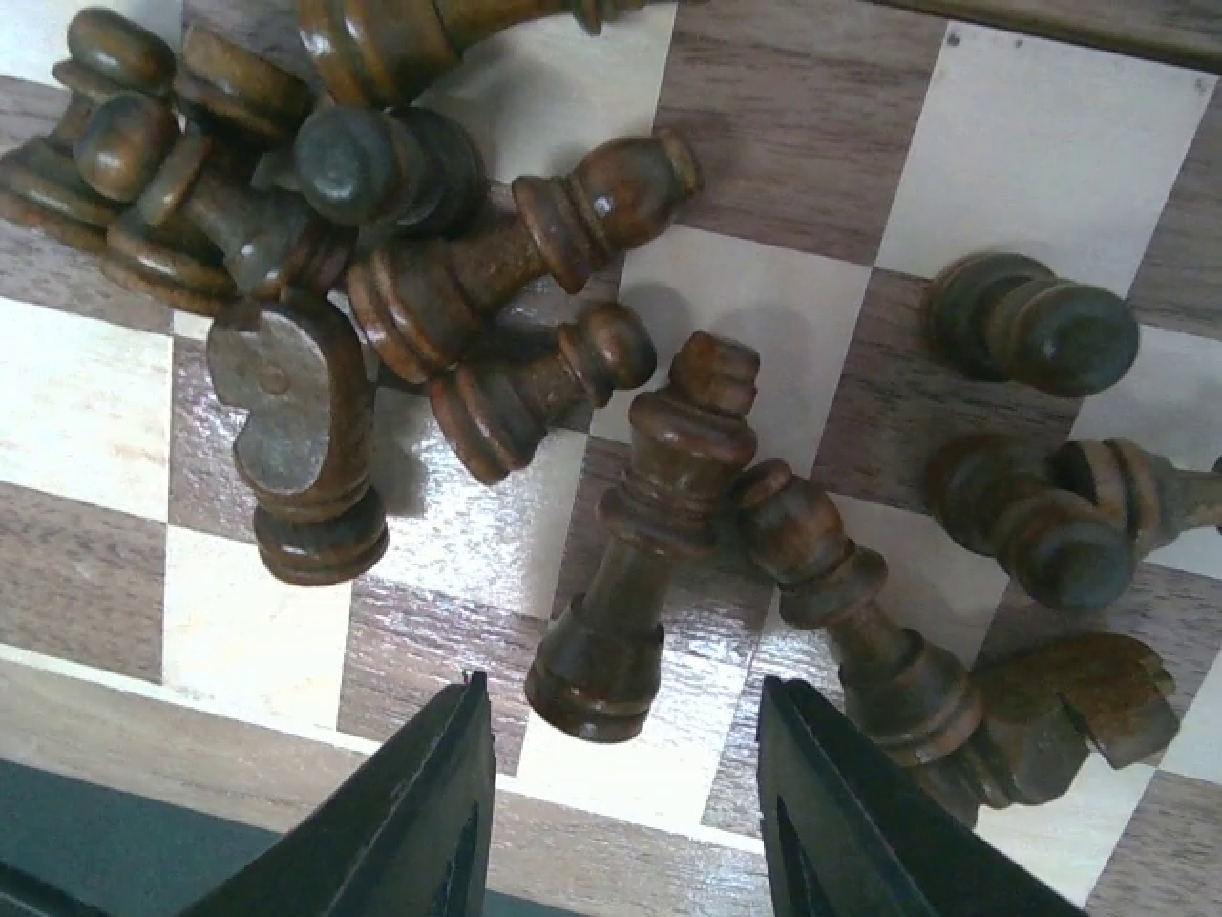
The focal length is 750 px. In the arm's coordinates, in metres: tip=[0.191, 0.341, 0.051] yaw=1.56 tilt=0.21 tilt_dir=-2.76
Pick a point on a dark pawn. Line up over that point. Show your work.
Dark pawn: pixel (1003, 319)
Where the gripper would land: (625, 713)
Offset right in the picture ≈ 0.038 m
Offset up in the picture ≈ 0.050 m
Picture right, in the arm's axes = (cos(yaw), sin(yaw)) = (cos(1.56), sin(1.56)) = (0.011, 1.000)
Picture up, in the arm's axes = (-sin(yaw), cos(yaw)) = (-1.000, 0.011)
Move = offset right × picture right + offset up × picture up = 0.038 × (0.011, 1.000) + 0.050 × (-1.000, 0.011) = (-0.050, 0.039) m
New position = tip + move = (0.191, 0.341) + (-0.050, 0.039) = (0.141, 0.380) m
Distance to move = √((-0.050)² + 0.039²) = 0.063 m
Lined up to begin with (within 0.02 m)? 0.063 ≥ 0.02, so no
